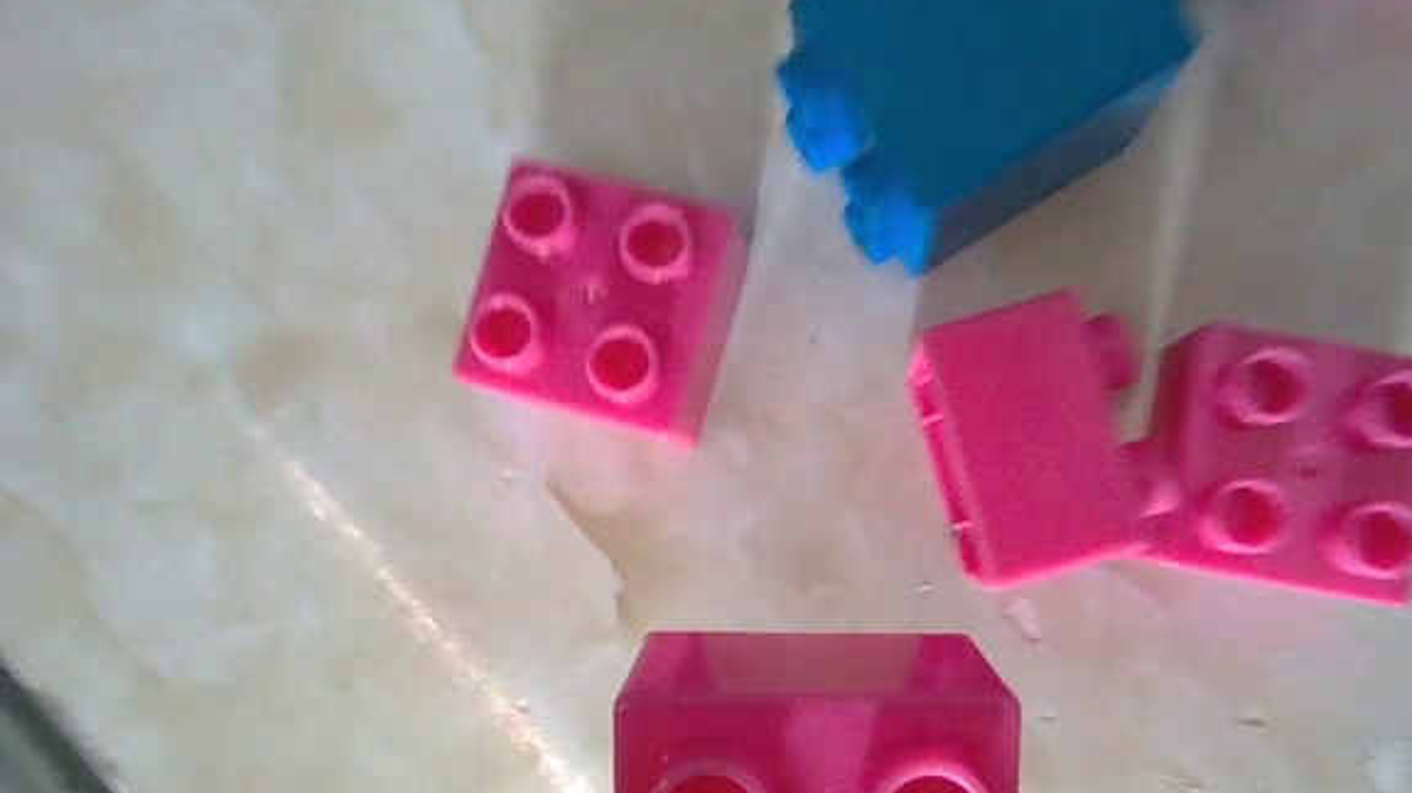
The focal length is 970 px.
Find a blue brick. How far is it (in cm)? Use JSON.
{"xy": [995, 50], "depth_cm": 11.3}
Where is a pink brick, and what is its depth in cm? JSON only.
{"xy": [816, 786], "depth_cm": 6.9}
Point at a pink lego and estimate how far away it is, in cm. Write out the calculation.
Location: (607, 286)
Endpoints: (574, 409), (634, 187)
Size in pixels = sqrt((634 - 574)^2 + (409 - 187)^2) = 230 px
Actual size ≈ 3.1 cm
Depth = focal length * actual size / size in pixels = 970 * 3.1 / 230 = 13.1 cm
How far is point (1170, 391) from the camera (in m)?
0.13
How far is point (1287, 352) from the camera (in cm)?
11.7
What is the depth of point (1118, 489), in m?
0.11
